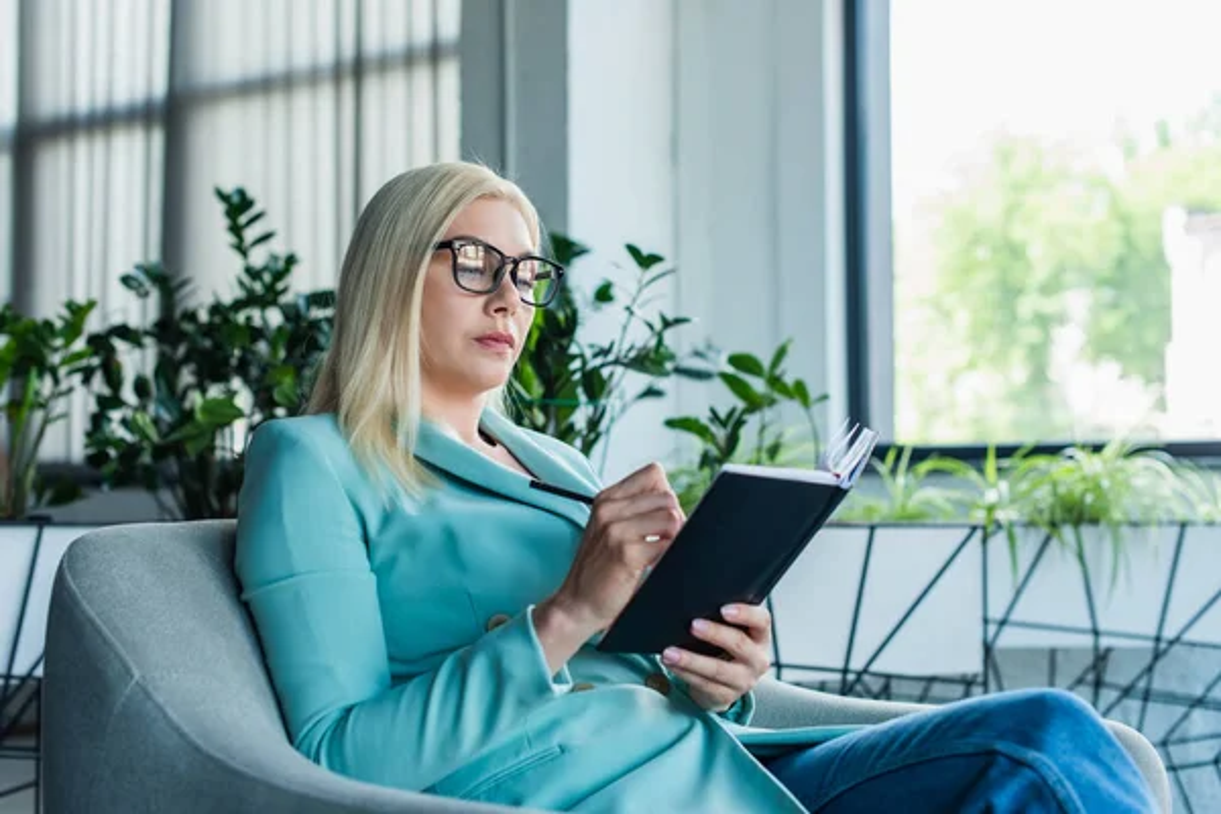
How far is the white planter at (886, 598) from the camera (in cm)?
239.6
